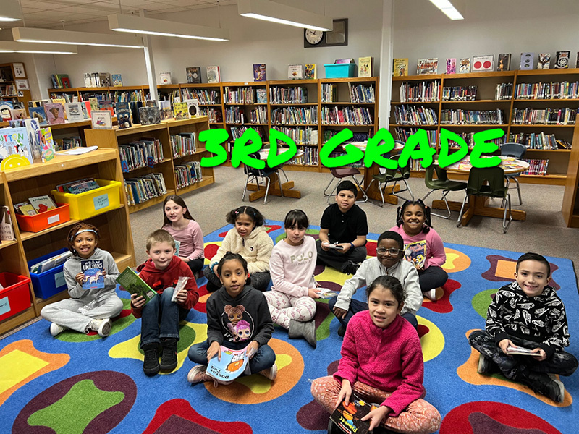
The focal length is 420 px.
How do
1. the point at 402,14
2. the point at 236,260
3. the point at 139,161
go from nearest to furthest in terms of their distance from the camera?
the point at 236,260 → the point at 139,161 → the point at 402,14

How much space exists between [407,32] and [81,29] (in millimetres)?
7994

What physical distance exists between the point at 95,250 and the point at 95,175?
1.22m

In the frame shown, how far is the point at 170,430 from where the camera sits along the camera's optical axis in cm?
207

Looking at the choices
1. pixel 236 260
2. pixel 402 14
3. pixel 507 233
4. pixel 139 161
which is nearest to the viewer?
pixel 236 260

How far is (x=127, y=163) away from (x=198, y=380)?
414cm

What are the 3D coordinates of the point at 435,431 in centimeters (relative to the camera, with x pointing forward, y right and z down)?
(193, 67, 98)

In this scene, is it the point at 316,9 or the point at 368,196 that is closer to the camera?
the point at 368,196

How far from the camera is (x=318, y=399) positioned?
6.60 ft

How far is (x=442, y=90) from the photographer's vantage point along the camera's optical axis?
22.8ft

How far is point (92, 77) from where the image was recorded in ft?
32.9

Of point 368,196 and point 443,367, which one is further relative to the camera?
point 368,196

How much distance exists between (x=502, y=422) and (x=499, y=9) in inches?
258

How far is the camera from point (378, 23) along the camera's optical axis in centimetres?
734

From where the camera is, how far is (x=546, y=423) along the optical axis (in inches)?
80.7

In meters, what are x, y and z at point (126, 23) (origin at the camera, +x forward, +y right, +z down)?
(5.80, -2.24, -2.66)

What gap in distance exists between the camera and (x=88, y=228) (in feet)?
9.95

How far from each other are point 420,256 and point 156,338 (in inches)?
79.5

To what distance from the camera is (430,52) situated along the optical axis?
7.11 meters

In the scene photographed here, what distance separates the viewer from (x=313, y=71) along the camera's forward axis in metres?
7.84

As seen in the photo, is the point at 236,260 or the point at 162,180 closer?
the point at 236,260

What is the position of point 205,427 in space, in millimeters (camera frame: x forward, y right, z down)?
(2084, -412, 1040)

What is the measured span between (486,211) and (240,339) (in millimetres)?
4077
